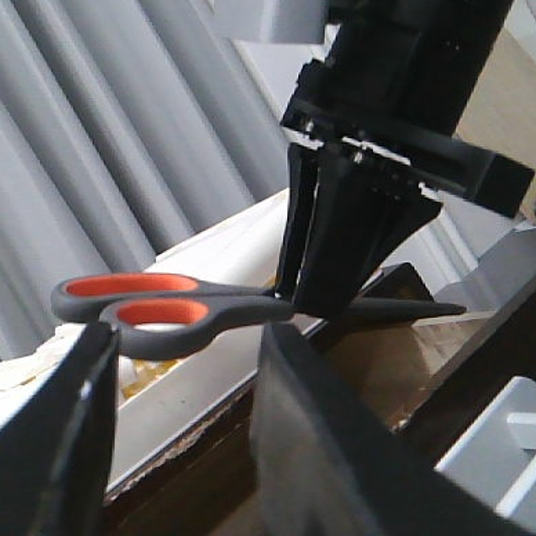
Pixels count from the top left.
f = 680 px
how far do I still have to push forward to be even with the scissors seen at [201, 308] About 14 cm.
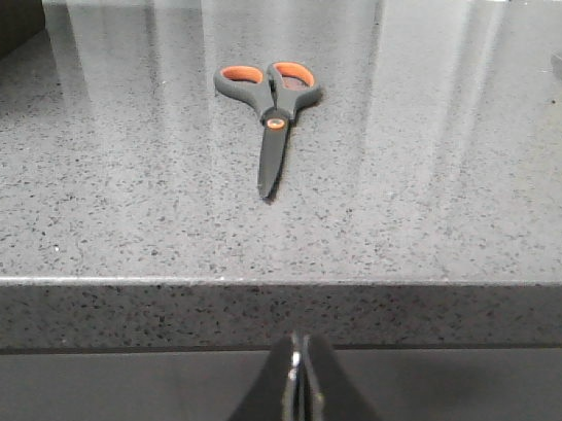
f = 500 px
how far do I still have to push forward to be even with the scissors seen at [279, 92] About 28 cm.
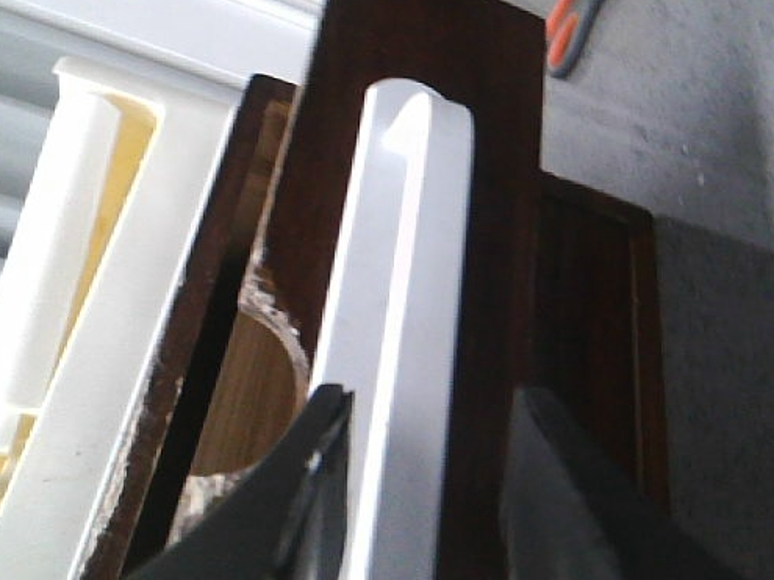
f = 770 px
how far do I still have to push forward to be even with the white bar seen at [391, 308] About 5 cm.
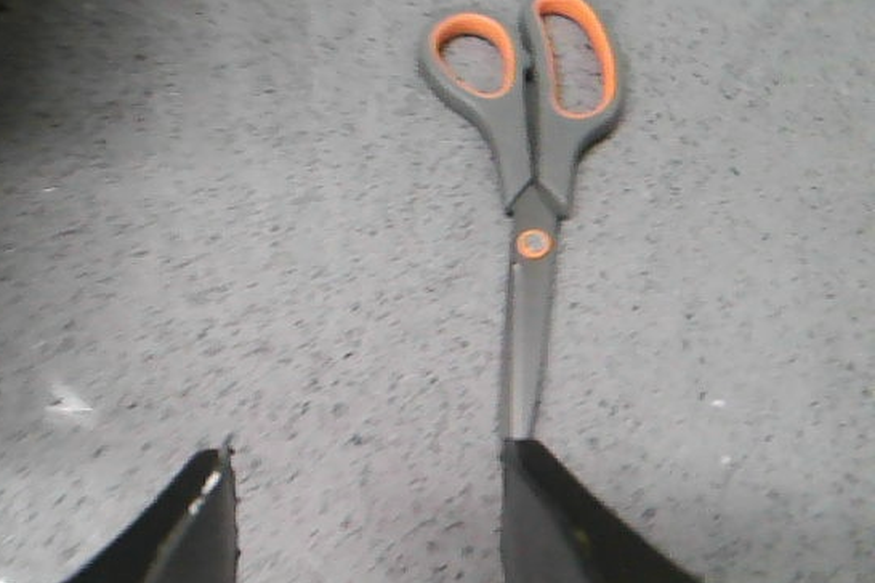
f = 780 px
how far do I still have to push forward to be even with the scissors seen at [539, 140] About 19 cm.
